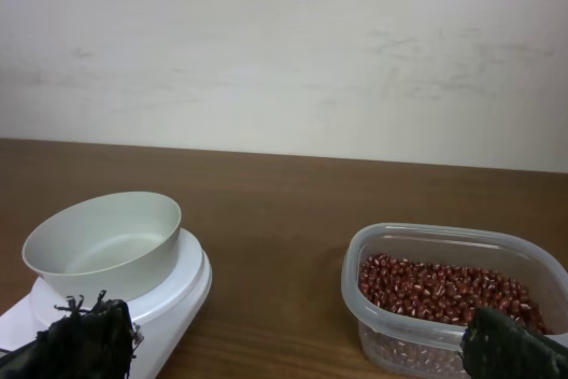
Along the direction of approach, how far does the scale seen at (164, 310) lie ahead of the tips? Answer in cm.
approx. 14.3 cm
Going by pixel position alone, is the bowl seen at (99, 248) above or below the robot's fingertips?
above
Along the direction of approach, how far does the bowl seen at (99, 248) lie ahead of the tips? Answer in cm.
approx. 20.8 cm
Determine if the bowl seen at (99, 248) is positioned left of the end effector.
yes
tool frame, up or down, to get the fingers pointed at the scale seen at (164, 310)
down
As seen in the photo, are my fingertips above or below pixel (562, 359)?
above
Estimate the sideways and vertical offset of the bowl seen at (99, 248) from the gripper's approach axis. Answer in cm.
19.7 cm to the left, 11.5 cm down
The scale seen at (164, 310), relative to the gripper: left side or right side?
left
